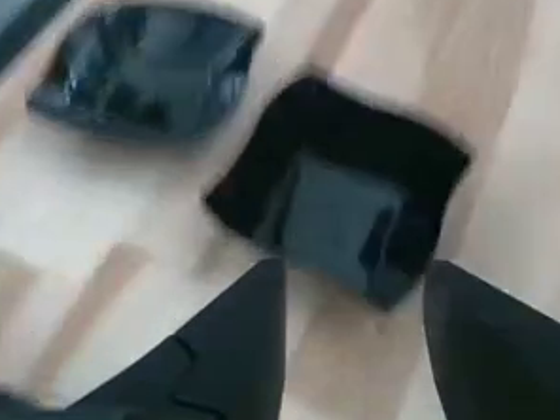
What is the true 3D distance from pixel (x=46, y=173) to pixel (x=277, y=216)? Roughly is fine. 4 in or so.
Depth order question: does pixel (x=487, y=337) come after pixel (x=127, y=360) going away from the camera? Return a boolean. false
I need to know if the square plate at (x=345, y=195) is closer than 4 in to the camera. Return a boolean. false
Find the depth of pixel (x=46, y=173). Roughly is fine. 11 in from the camera.
Could you check which is nearer to the camera, pixel (x=277, y=216) or pixel (x=84, y=40)? Pixel (x=277, y=216), I think.
